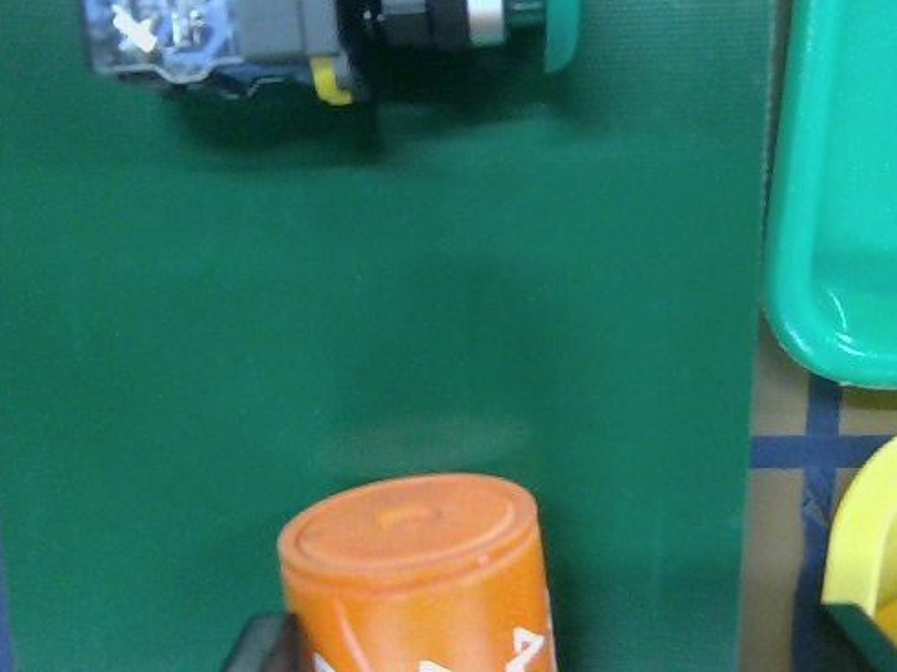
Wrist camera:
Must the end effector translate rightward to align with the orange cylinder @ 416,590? No
